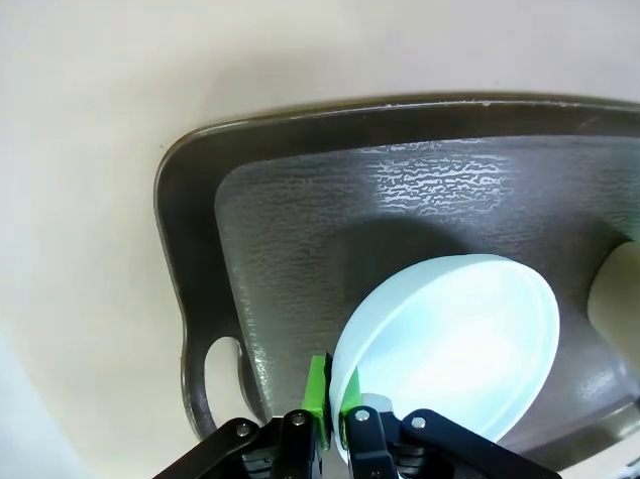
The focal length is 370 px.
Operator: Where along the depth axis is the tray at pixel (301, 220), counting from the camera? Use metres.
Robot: about 0.172 metres
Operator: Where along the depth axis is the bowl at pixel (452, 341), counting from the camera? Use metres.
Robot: about 0.156 metres
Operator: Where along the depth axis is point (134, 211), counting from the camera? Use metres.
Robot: about 0.171 metres
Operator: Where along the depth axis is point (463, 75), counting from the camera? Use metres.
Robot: about 0.154 metres
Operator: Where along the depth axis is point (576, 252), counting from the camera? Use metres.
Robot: about 0.181 metres
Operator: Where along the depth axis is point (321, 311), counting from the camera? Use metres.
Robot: about 0.187 metres
